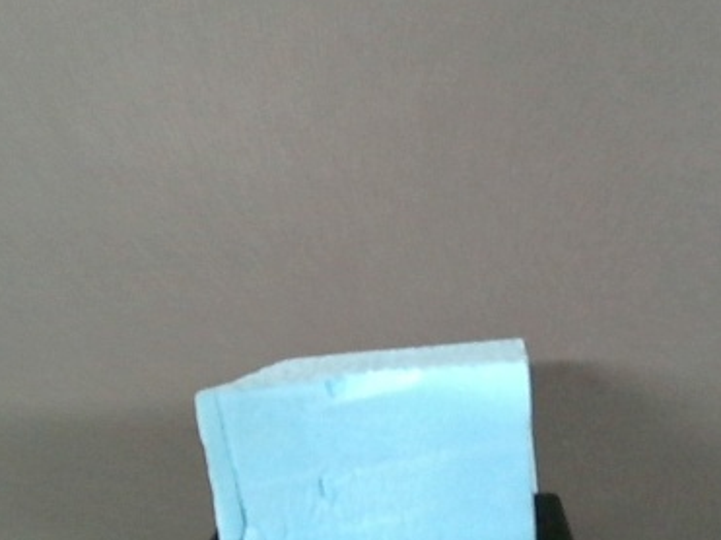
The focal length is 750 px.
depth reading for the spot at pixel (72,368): 24.8 cm
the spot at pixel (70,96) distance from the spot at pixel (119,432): 10.8 cm
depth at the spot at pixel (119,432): 24.5 cm
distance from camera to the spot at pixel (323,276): 22.8 cm
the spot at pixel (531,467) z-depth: 13.2 cm
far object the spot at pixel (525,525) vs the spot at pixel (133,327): the spot at pixel (133,327)
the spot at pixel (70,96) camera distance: 24.7 cm
